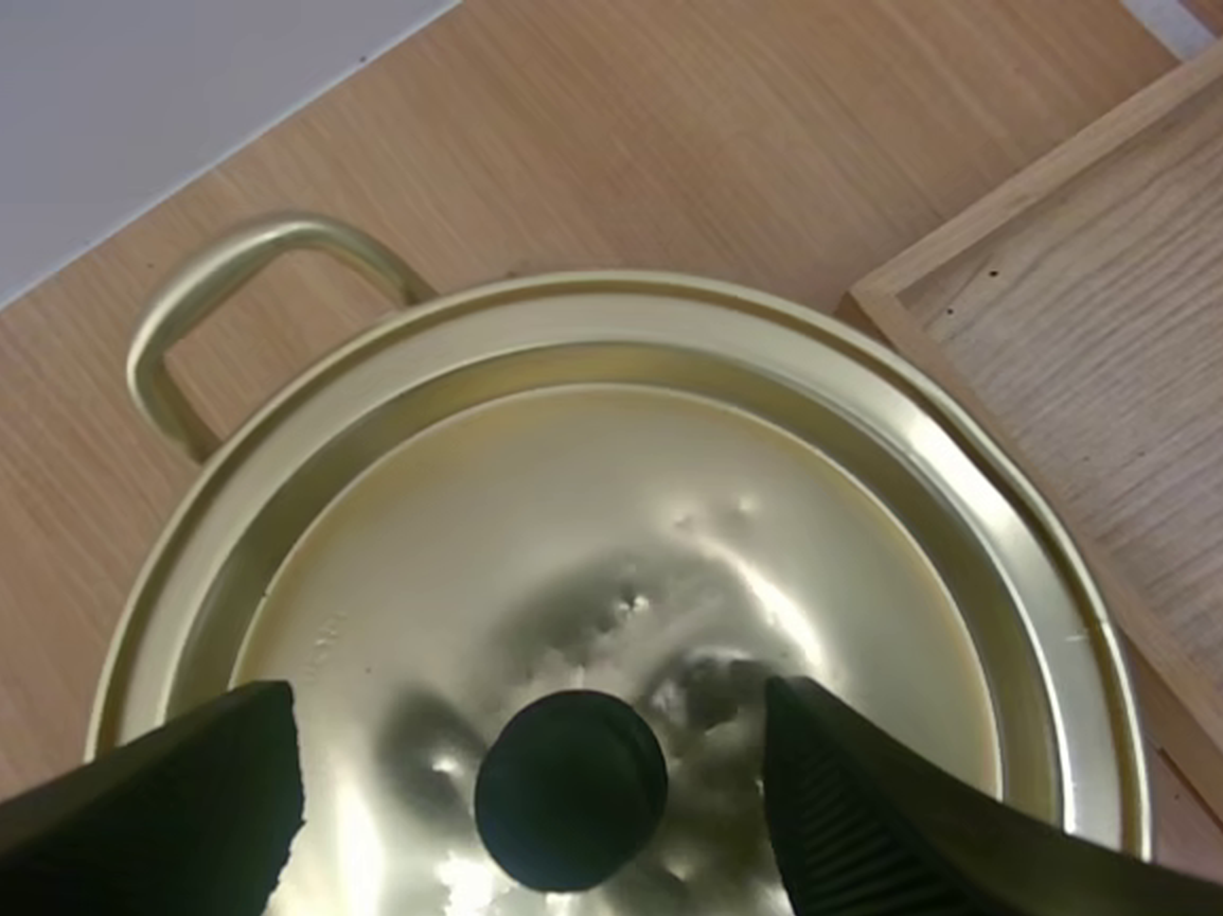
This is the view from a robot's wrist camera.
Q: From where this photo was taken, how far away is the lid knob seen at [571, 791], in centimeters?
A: Around 10.9 centimeters
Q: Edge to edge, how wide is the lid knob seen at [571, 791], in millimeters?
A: Around 30 millimeters
